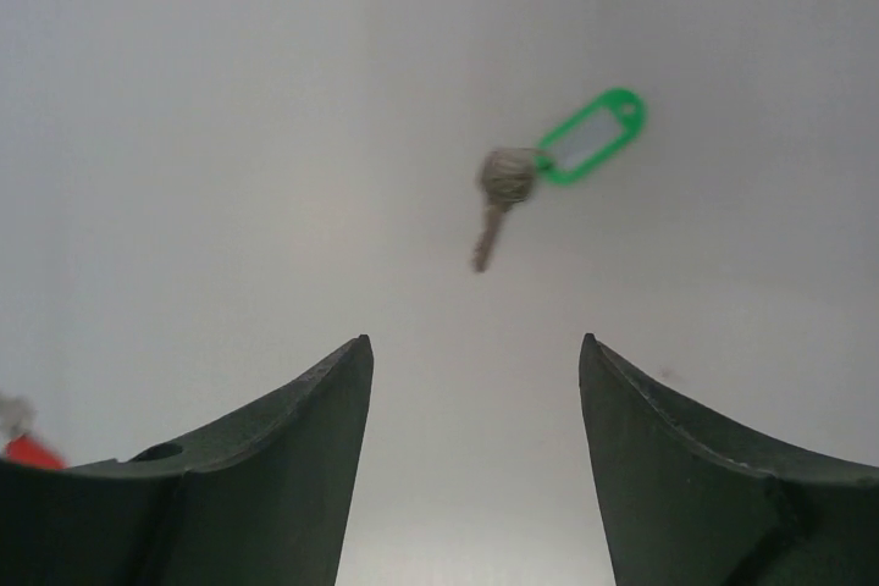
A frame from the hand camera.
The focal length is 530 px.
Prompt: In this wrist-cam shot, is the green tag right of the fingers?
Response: Yes.

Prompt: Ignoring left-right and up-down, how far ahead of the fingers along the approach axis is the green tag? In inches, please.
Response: About 4.2 inches.

